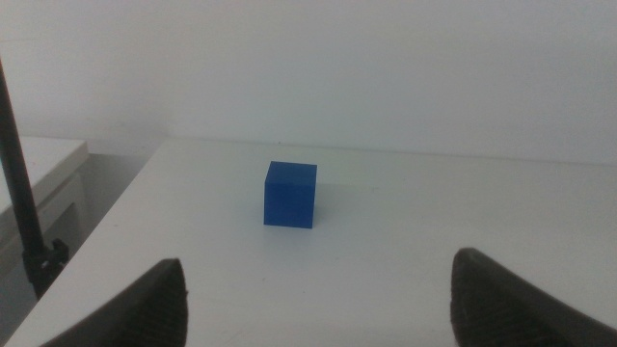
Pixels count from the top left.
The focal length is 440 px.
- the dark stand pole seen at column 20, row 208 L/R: left
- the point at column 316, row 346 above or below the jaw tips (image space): below
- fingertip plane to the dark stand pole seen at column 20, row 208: 29.3 centimetres
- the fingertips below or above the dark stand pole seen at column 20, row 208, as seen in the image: below
